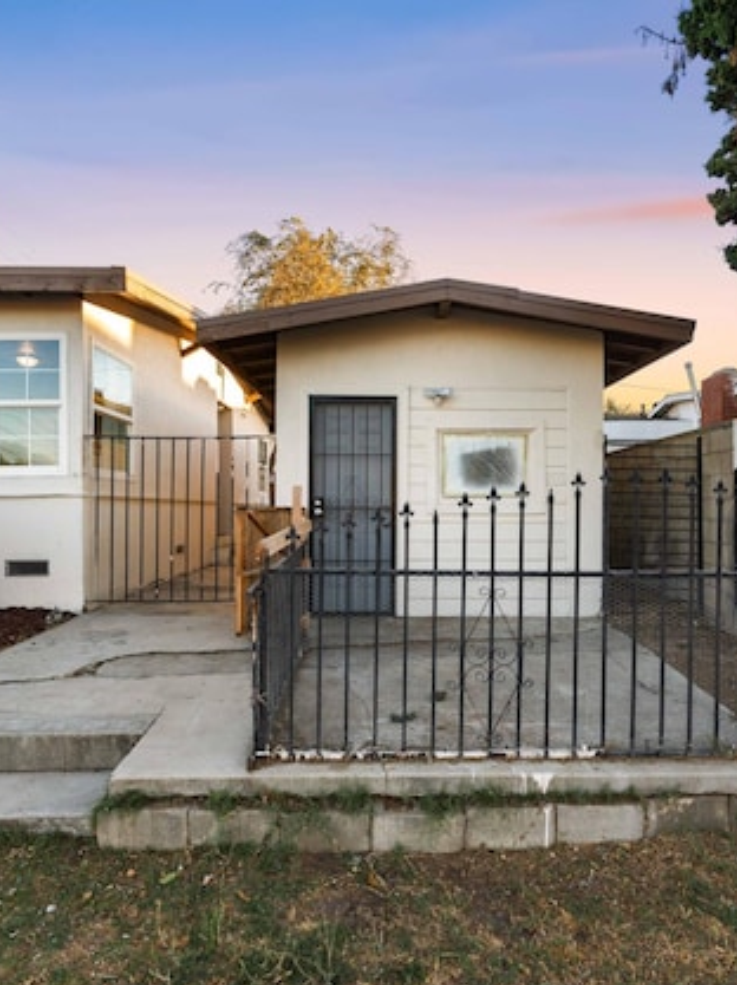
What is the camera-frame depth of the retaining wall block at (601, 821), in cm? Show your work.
Edges: (556, 824), (646, 823)
Real size across the view: about 38.8 cm
Size in pixels = sqrt((646 - 556)^2 + (824 - 823)^2) = 90 px
Focal length: about 690 px
Distance = focal length * real size / size in pixels = 690 * 38.8 / 90 = 297.5 cm
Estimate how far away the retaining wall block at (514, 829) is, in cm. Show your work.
Edges: (465, 830), (554, 826)
Real size across the view: about 38.0 cm
Size in pixels = sqrt((554 - 465)^2 + (830 - 826)^2) = 89 px
Distance = focal length * real size / size in pixels = 690 * 38.0 / 89 = 294.6 cm
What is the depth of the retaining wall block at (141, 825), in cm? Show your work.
Edges: (94, 828), (187, 828)
Real size across the view: about 38.8 cm
Size in pixels = 187 - 94 = 93 px
Distance = focal length * real size / size in pixels = 690 * 38.8 / 93 = 287.9 cm
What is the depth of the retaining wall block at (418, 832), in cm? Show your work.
Edges: (371, 832), (464, 832)
Real size across the view: about 39.0 cm
Size in pixels = 464 - 371 = 93 px
Distance = focal length * real size / size in pixels = 690 * 39.0 / 93 = 289.4 cm
